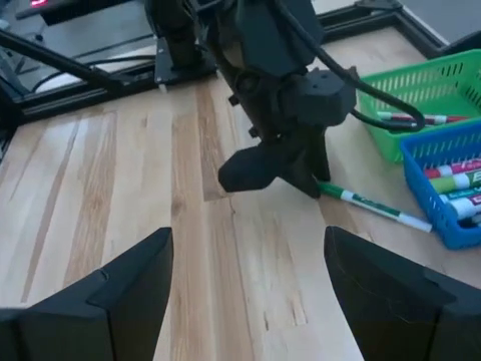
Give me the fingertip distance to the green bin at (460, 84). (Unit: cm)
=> 44.5 centimetres
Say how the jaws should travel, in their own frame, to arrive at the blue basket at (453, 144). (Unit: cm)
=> right 22.9 centimetres, down 2.4 centimetres, forward 22.6 centimetres
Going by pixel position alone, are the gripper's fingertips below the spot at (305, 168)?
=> yep
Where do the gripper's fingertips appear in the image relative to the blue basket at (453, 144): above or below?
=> below
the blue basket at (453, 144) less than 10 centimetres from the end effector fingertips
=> nope
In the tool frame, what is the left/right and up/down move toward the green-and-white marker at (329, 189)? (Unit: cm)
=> right 11.6 centimetres, down 8.2 centimetres
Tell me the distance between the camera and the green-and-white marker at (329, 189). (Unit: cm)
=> 37.2 centimetres
